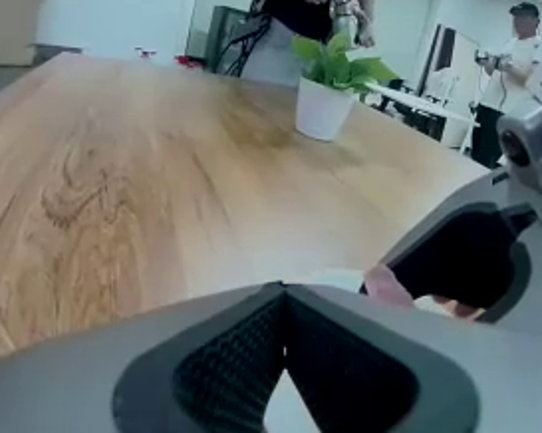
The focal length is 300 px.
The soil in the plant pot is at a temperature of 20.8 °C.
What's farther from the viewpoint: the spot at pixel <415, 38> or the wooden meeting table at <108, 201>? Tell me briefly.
That's the spot at pixel <415, 38>.

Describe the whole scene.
A gripper with dark, textured pads fills the bottom of the view, above a wooden tabletop. A leafy plant in a white pot stands near the far edge. Behind it is a bright room where a person in a cap and white shirt stands on the right holding a device, and another person is partly visible near the plant.

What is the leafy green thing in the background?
A potted plant

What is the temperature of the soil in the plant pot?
20.8 °C

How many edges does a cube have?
12

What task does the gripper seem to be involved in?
Unclear; perhaps a tabletop manipulation task

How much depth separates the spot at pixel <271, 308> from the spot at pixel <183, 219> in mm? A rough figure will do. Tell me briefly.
The spot at pixel <183, 219> is farther by 148 millimeters.

